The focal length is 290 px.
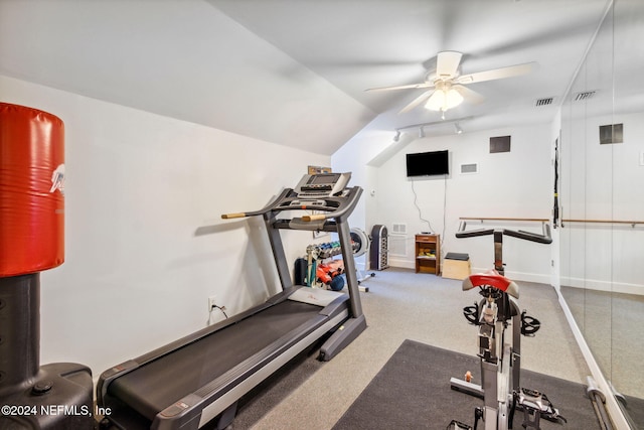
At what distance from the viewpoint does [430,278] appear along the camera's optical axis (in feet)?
16.3

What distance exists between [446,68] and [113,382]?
3.20m

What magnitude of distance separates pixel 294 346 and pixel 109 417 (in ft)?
3.74

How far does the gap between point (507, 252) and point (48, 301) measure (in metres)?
5.73

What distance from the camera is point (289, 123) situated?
3230 millimetres

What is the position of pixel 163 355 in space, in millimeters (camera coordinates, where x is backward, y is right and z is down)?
(-2002, -1094, 972)

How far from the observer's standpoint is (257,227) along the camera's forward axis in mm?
3203

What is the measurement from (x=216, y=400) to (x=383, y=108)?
3.57m

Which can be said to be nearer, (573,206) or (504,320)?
(504,320)

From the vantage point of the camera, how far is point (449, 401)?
1.95 metres

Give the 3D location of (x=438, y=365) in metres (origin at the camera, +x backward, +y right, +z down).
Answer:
(-2.38, 0.95, 1.23)

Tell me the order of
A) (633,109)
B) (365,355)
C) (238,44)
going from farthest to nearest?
(365,355) > (238,44) > (633,109)

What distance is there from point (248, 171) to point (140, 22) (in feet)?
5.14

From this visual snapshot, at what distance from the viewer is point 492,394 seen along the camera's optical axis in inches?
50.3

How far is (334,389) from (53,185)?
2015 millimetres

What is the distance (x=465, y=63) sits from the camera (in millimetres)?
2641

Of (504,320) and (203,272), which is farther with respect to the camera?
(203,272)

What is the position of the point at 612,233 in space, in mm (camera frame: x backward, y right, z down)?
(-1762, 1763, 110)

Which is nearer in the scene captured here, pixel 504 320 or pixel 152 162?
pixel 504 320

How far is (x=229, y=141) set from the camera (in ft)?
9.37

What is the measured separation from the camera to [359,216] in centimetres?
556

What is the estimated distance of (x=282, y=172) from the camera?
11.7ft

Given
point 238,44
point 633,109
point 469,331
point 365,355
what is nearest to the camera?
point 633,109
